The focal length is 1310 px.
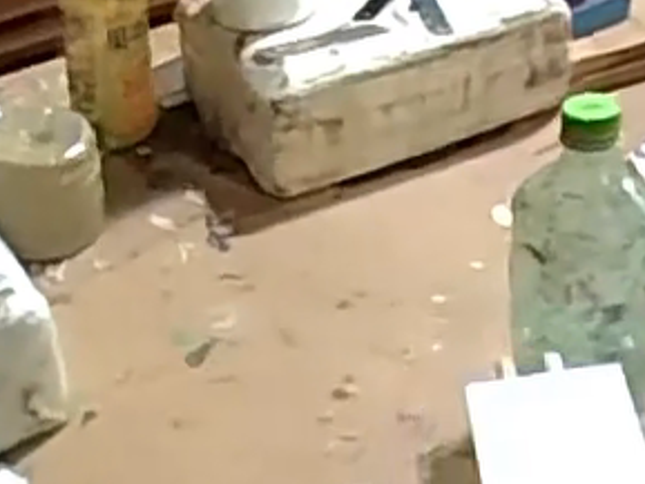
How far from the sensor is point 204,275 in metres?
0.96

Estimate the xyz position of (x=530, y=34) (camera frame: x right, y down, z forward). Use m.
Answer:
(0.164, -0.165, 1.066)

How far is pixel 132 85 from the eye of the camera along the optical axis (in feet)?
3.49

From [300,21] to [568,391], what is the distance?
546 mm

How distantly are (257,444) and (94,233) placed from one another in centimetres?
30.3

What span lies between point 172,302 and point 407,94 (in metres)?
0.25

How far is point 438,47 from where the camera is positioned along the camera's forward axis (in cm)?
101.8

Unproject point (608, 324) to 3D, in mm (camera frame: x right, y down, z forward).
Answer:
(155, 45, 740)

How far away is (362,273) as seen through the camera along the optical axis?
943 mm

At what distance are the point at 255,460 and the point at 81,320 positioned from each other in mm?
191

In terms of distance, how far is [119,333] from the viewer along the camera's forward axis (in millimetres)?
904

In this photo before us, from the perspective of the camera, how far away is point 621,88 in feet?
3.71

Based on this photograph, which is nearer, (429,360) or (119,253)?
(429,360)

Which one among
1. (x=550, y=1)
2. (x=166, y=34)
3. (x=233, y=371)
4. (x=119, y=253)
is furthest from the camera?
(x=166, y=34)

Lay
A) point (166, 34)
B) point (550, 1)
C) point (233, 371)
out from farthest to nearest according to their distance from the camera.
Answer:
point (166, 34)
point (550, 1)
point (233, 371)

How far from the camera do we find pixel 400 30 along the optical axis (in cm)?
103.0

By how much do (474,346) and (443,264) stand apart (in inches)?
3.46

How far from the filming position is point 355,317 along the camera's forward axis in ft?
2.99

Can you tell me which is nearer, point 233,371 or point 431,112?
point 233,371

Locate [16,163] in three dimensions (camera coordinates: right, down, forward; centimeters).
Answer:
(-22.0, -5.6, 93.1)

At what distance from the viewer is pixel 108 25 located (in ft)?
3.31

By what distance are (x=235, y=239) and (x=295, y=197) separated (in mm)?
70
